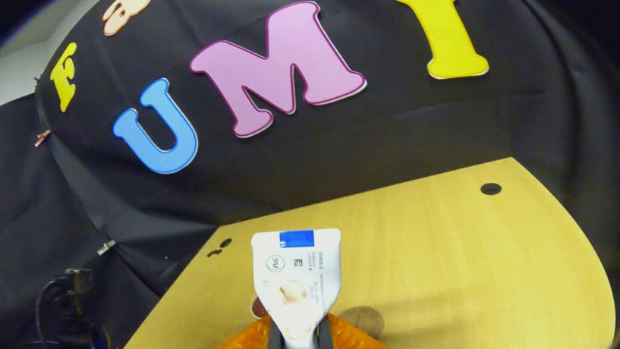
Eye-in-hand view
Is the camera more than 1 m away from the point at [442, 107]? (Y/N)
N
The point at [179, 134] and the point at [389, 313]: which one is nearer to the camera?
the point at [389, 313]
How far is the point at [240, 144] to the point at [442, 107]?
0.548 m
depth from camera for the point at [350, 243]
0.522 m
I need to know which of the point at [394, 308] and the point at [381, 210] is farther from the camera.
the point at [381, 210]
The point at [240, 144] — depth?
0.673 m
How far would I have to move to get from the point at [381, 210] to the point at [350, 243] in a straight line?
0.132 m
